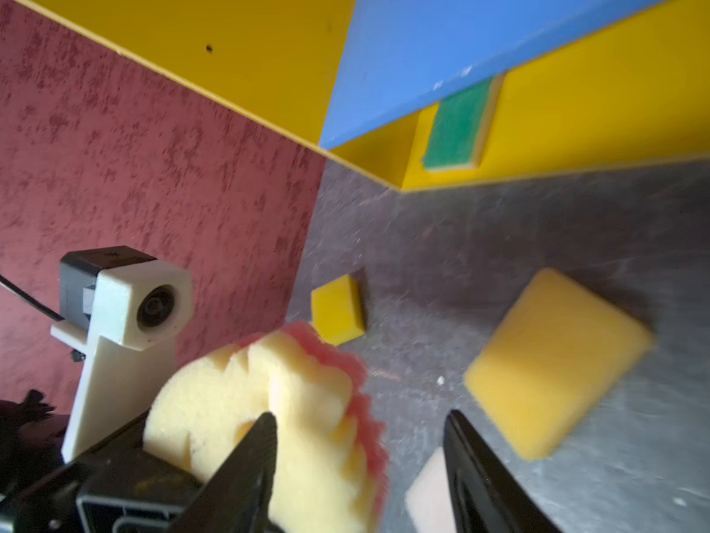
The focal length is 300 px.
In terms of distance to the camera, which is greater: pixel (678, 23) or the green sponge at (457, 127)?
green sponge at (457, 127)
Give the depth of pixel (463, 229) relative to the camera. (in centimeters) A rough figure will do. Digits only.
32
Is pixel (74, 228) in front of pixel (591, 313), as seen from the camera? (yes/no)
no
Say the depth of pixel (539, 363). (in centimeters) A rough figure will do. Digits only.
21
Checking: how far is pixel (577, 395) from my camera right now in centimeters? A rough figure will do. Digits only.
19
